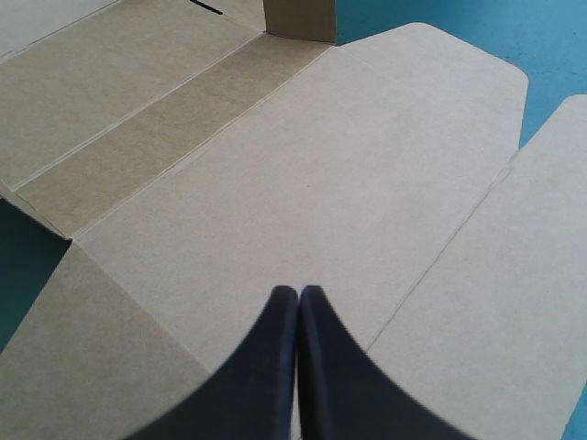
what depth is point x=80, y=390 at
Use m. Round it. 0.25 meters.
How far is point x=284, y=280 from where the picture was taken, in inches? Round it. 11 inches.
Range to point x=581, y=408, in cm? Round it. 24 centimeters.
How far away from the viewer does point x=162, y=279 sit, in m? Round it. 0.29 meters.
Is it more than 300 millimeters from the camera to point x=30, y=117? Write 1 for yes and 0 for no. 1
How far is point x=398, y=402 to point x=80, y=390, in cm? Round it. 23 centimeters.
